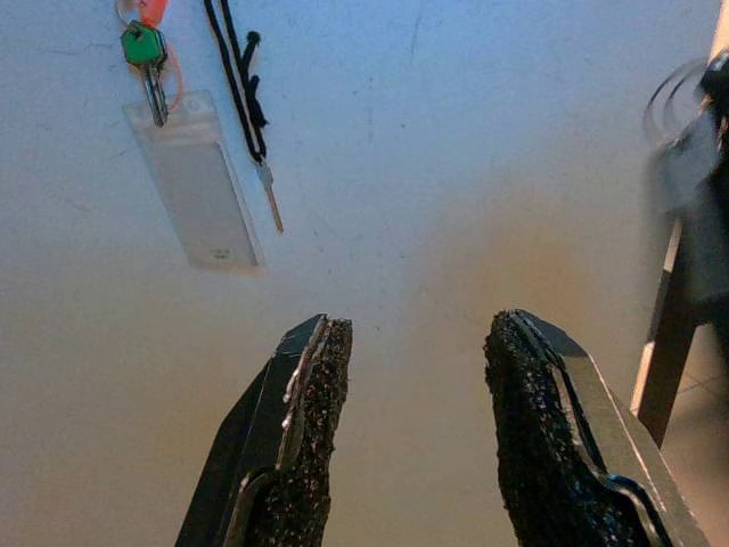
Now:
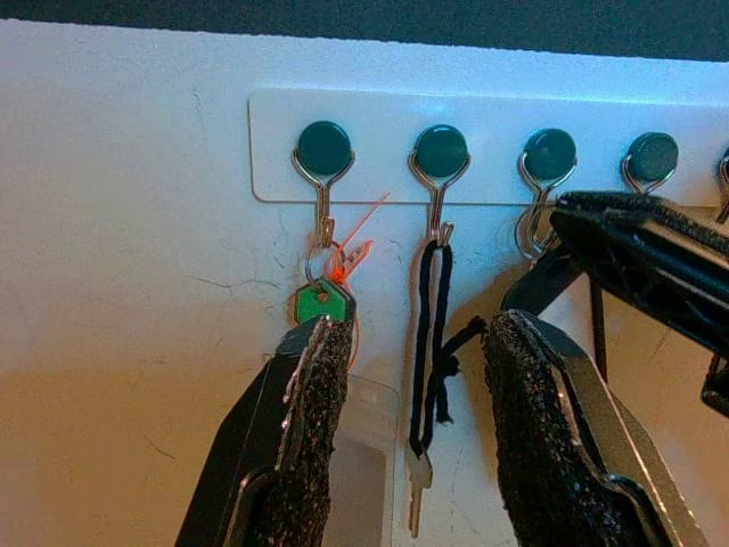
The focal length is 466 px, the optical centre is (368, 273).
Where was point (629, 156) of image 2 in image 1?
out of view
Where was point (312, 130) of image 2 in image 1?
out of view
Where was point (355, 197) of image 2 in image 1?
out of view
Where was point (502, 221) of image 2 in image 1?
out of view
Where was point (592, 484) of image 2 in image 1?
on the gripper
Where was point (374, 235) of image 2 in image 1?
out of view
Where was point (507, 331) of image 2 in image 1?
on the gripper
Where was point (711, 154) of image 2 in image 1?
out of view
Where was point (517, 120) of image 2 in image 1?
out of view
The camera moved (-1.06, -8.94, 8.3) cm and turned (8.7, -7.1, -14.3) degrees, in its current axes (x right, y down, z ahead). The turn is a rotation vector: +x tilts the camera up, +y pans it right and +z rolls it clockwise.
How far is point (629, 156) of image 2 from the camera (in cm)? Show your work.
In image 1: out of view, so can't triangulate
Depth by eye ≈ 13.6 cm
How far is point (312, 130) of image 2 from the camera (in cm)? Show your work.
In image 1: out of view, so can't triangulate
Depth by eye ≈ 12.3 cm
